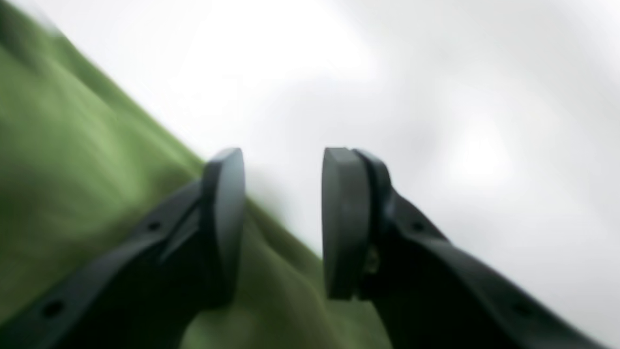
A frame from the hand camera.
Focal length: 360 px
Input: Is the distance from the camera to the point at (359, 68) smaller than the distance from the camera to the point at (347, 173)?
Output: No.
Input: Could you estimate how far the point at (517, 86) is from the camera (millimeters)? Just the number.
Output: 174
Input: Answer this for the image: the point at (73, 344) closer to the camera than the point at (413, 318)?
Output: Yes.
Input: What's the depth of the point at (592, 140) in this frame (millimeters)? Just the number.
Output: 173
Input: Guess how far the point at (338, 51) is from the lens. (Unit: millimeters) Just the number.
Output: 156
